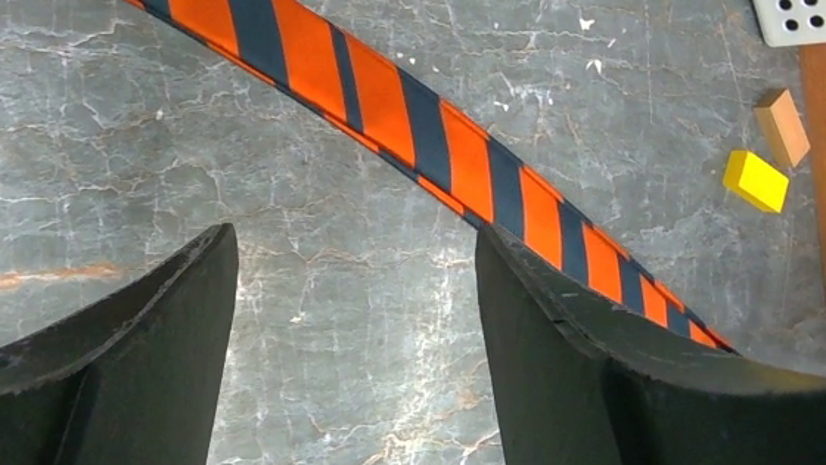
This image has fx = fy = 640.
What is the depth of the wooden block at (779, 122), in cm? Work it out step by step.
Physical size ~ 5.4 cm
Endpoints: (768, 93), (796, 164)
Apparent size = sqrt((796 - 768)**2 + (164 - 93)**2) = 76 px
Depth = focal length * physical size / apparent size = 640 * 5.4 / 76 = 45.5 cm
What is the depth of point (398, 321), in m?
0.307
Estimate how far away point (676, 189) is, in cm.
39.7
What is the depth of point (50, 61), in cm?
23.7
